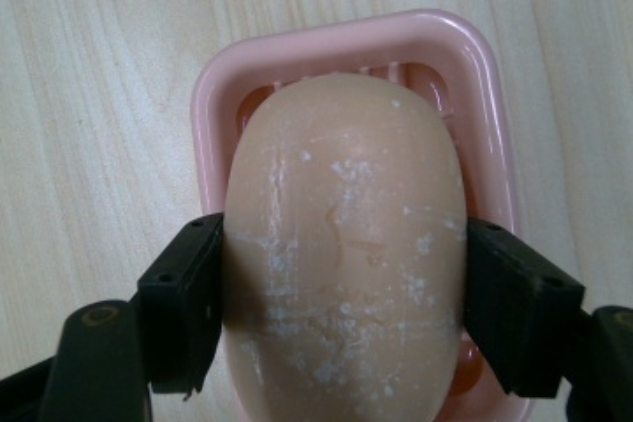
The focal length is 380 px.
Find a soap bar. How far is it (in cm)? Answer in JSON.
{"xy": [345, 245], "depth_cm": 7.2}
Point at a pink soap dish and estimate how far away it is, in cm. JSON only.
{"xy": [419, 48], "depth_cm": 10.3}
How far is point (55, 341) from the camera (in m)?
0.147
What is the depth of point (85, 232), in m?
0.144
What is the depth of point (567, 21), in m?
0.129
